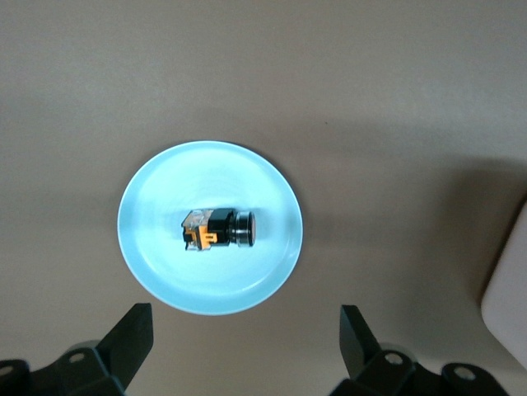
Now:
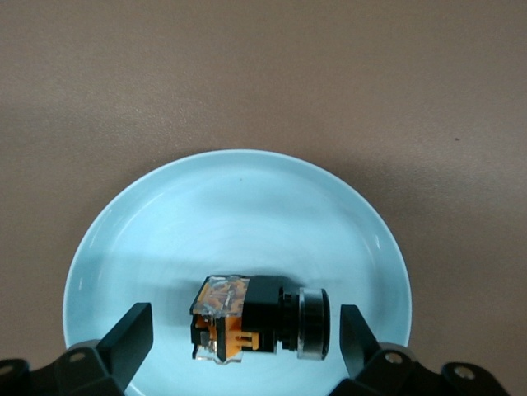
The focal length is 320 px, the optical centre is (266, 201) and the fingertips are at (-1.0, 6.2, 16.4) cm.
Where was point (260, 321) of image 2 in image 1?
[216, 228]
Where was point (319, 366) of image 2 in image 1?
[250, 250]
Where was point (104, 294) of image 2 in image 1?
[138, 220]
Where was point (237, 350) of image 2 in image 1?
[207, 243]
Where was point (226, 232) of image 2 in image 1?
[201, 185]
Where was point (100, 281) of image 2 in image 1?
[134, 214]
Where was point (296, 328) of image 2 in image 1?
[235, 231]
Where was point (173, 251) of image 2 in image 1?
[173, 196]
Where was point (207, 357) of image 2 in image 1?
[193, 249]
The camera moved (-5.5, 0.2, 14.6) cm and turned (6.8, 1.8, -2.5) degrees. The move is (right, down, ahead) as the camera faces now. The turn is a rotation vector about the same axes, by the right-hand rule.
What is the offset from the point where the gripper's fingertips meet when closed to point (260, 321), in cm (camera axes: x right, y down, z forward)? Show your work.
Match in image 1: (216, 228)
Lens distortion: small
Without the rotation = (216, 228) rotated by (-6.8, -1.8, 2.5) degrees = (203, 265)
Shift in x = 203 - 260 = -57 px
Pixels from centre = 203 - 266 = -63 px
Depth = (focal length × move right - pixels from centre × move ahead) / shift = (320 × (-5.5) - (-63) × 14.6) / (-57) = (-1760 - (-919.8)) / (-57) = -840.2 / (-57) = 14.7 cm
Right of the camera = (x - centre x) × depth / focal length = (260 - 266) × 14.7 / 320 = -0.3 cm
Down from the camera = (y - centre y) × depth / focal length = (321 - 201) × 14.7 / 320 = 5.5 cm
Offset = (right, down, depth) - fingertips = (-0.3, 5.5, 14.7) - (-1.0, 6.2, 16.4) = (0.7, -0.7, -1.7) cm
Between the fingers? yes
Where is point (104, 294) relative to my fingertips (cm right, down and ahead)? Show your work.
Match in image 1: (138, 220)
Lens distortion: small
Without the rotation = (138, 220) rotated by (-6.8, -1.8, 2.5) degrees = (123, 253)
Shift in y = 253 - 294 = -41 px
Pixels from centre = 253 - 201 = 52 px
Depth = (focal length × move down - pixels from centre × move ahead) / shift = (320 × 0.2 - 52 × 14.6) / (-41) = (64 - 759.2) / (-41) = -695.2 / (-41) = 17.0 cm
Right of the camera = (x - centre x) × depth / focal length = (104 - 266) × 17.0 / 320 = -8.6 cm
Down from the camera = (y - centre y) × depth / focal length = (294 - 201) × 17.0 / 320 = 4.9 cm
Offset = (right, down, depth) - fingertips = (-8.6, 4.9, 17.0) - (-1.0, 6.2, 16.4) = (-7.6, -1.3, 0.6) cm
Between the fingers? no
